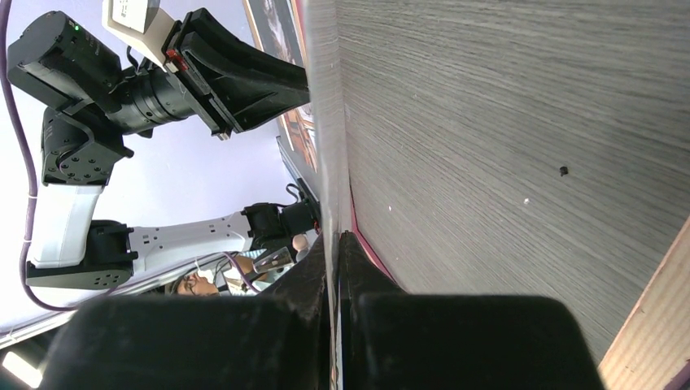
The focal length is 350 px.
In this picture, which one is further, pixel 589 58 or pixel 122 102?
pixel 122 102

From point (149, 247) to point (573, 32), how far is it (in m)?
0.610

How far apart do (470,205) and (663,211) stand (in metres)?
0.097

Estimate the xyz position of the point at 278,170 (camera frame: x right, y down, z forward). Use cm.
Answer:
(-19.6, -7.5, 101.2)

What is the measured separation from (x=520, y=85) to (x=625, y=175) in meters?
0.050

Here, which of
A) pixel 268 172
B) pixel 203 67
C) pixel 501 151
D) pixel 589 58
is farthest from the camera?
pixel 268 172

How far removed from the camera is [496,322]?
1.26 inches

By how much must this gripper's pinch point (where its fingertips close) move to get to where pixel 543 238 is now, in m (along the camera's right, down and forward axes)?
(0.090, 0.002, 0.005)

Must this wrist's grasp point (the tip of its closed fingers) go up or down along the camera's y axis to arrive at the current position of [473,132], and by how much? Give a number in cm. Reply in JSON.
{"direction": "up", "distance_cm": 4.8}

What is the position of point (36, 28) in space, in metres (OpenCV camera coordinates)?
(-0.253, -0.136, 0.284)

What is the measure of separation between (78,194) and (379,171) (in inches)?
13.64

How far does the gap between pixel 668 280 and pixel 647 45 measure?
0.239ft

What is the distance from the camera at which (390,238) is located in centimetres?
35.1

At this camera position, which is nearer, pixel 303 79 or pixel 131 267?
pixel 303 79

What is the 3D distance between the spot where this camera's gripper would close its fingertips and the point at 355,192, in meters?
0.259

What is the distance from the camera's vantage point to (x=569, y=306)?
0.506 ft

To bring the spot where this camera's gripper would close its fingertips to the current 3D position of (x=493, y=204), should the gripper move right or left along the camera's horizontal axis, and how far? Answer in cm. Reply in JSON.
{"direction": "right", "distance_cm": 7.8}

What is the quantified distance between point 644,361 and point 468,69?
0.444 feet

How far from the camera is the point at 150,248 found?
561 millimetres

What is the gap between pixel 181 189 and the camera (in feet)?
3.043

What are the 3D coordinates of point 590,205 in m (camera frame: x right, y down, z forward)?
(0.089, 0.003, 0.127)

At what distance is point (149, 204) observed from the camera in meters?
0.913

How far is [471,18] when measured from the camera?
0.148 m

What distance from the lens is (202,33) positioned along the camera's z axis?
12.00 inches

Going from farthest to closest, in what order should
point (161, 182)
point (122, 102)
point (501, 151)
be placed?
point (161, 182) > point (122, 102) > point (501, 151)

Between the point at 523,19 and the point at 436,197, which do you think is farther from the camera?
the point at 436,197

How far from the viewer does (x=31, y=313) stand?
887mm
